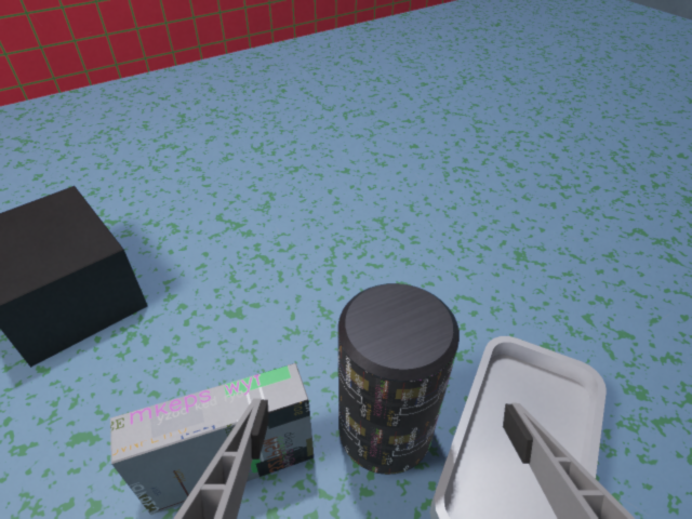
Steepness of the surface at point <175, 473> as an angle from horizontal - 90°
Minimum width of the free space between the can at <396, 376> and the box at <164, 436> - 0.02 m
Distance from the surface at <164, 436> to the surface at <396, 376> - 0.13 m
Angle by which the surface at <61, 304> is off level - 90°
